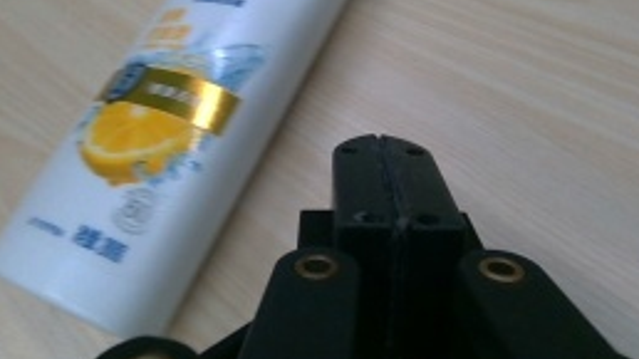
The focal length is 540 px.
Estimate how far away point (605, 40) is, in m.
0.177
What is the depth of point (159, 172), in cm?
14.0
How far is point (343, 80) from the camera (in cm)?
18.7
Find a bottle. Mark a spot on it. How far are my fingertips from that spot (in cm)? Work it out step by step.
Where the fingertips would meet: at (365, 179), depth ≈ 11.2 cm
Bottle: at (107, 238), depth ≈ 13.4 cm
Ahead = object depth - fingertip depth = 13.4 - 11.2 = 2.2 cm
Right of the fingertips ≈ -6.3 cm
Down from the fingertips ≈ 1.6 cm
Straight-line distance = sqrt(ahead^2 + right^2 + down^2) = sqrt(2.2^2 + (-6.3)^2 + 1.6^2) = 6.9 cm
